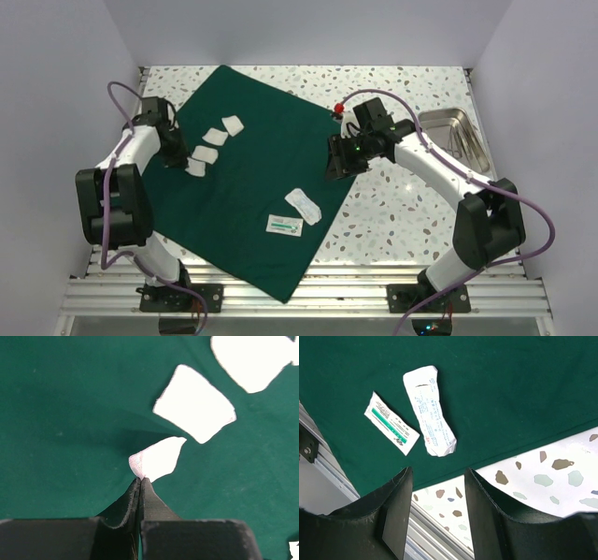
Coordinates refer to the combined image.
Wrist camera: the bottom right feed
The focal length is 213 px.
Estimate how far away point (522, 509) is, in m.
0.08
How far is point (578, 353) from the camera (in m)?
0.18
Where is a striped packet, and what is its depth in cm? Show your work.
Location: (391, 423)
Endpoints: (369, 402), (413, 446)
Span in pixels = √((413 - 369)² + (446 - 402)²) = 62 px
Actual span ≈ 9.3 cm
Distance = focal length · actual span / span in pixels = 213 · 9.3 / 62 = 32.0 cm
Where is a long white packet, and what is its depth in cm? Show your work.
Location: (428, 411)
Endpoints: (418, 368), (442, 456)
Span in pixels = √((442 - 418)² + (456 - 368)²) = 91 px
Actual span ≈ 11.2 cm
Distance = focal length · actual span / span in pixels = 213 · 11.2 / 91 = 26.2 cm
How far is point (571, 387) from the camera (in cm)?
19.0
